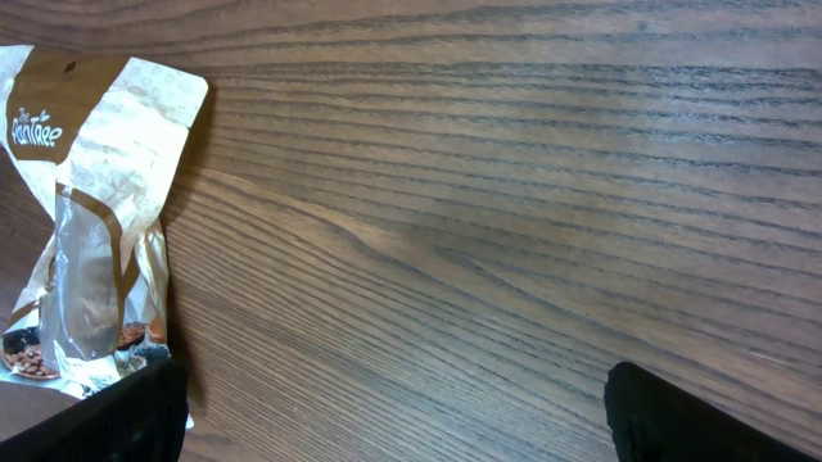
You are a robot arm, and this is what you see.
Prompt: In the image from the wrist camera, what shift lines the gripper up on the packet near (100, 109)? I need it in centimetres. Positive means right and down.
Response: (-15.2, -4.0)

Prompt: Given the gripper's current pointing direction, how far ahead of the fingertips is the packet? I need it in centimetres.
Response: 13.6

